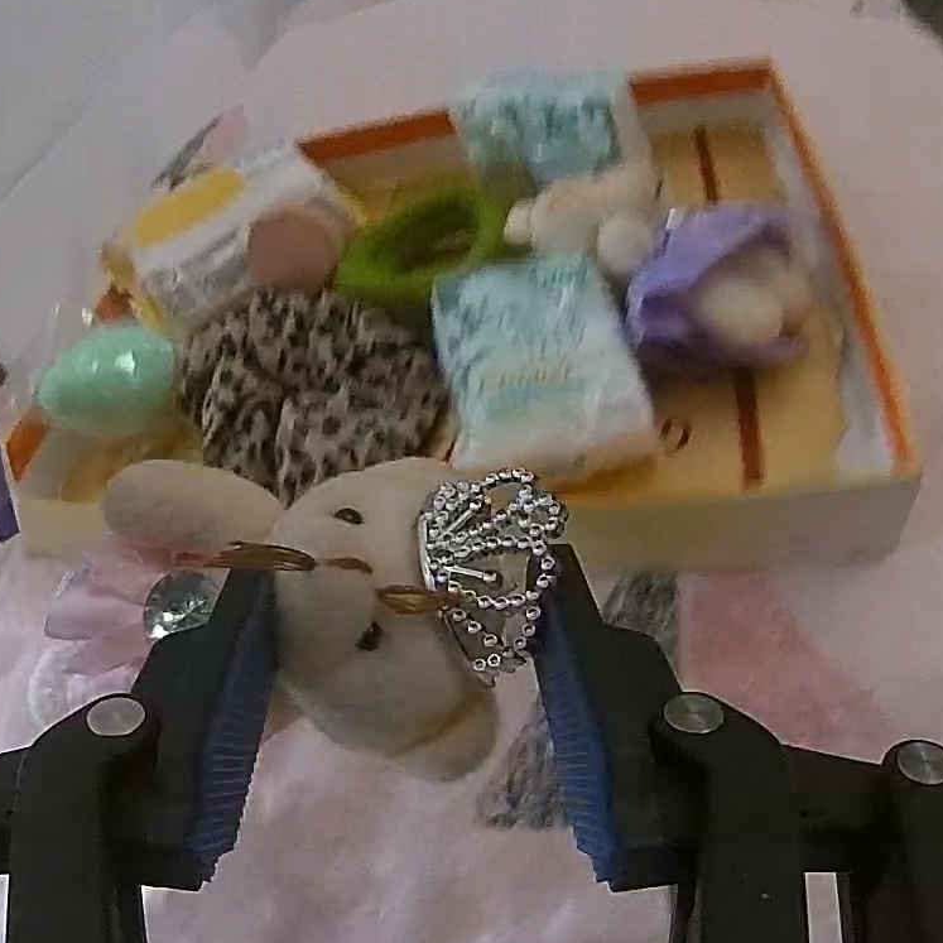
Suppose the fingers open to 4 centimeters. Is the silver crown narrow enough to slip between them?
Yes.
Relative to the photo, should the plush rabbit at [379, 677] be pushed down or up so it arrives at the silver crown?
Up.
